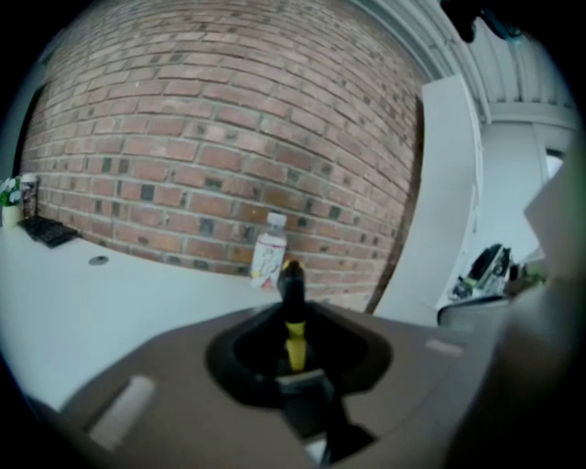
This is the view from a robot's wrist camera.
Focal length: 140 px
Report the point-to-point distance between pixel (407, 239) and the utility knife at pixel (293, 340).
a. 0.667 m
b. 0.389 m
c. 0.227 m
d. 0.133 m
a.
Tell me the distance between pixel (179, 228) and pixel (267, 120).
a. 0.211 m
b. 0.355 m
b.
How far are pixel (404, 304) and pixel (255, 156) from each other?
a. 1.344 m
b. 2.332 m
c. 0.774 m
d. 0.446 m
c.
Estimate how far from the lens pixel (179, 228) is.
a. 0.166 m
b. 0.288 m
c. 0.096 m
b.
Find the distance between the utility knife at pixel (293, 340) and the camera.
a. 0.020 m
b. 0.096 m
c. 0.211 m
d. 0.044 m
b.
the depth at pixel (404, 304)?
a. 0.133 m
b. 0.249 m
c. 0.466 m
d. 0.871 m
c.
Pixel (259, 273) and pixel (247, 256): which is further from the camera?
a. pixel (259, 273)
b. pixel (247, 256)
b.
